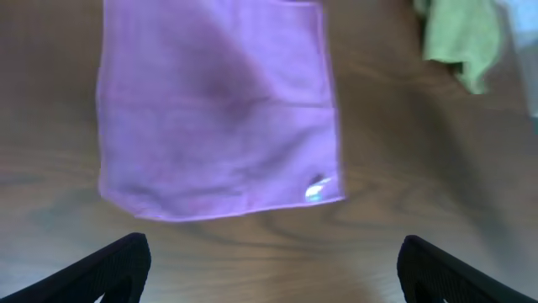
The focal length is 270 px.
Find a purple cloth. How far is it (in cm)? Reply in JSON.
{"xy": [217, 108], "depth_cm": 33.0}
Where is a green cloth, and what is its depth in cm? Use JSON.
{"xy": [464, 32], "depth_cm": 52.4}
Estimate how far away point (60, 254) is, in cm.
24.5
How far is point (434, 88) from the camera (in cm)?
52.5
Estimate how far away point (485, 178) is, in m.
0.54
